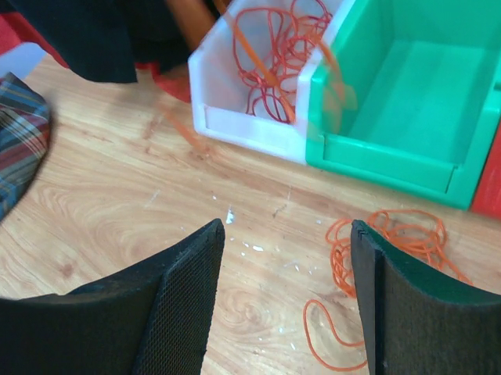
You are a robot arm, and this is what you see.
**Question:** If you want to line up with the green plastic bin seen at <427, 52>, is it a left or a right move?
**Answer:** Right.

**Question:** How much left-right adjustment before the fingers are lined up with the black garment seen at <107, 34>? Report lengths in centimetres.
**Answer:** Roughly 13.5 cm left for the black garment seen at <107, 34>.

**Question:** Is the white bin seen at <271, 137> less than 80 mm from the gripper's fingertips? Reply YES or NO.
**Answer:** NO

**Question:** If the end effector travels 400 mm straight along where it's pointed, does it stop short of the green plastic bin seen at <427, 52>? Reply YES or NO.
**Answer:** NO

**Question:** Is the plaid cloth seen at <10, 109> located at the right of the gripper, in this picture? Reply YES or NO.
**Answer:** NO

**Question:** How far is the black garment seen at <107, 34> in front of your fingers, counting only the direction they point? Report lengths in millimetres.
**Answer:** Something like 158 mm.

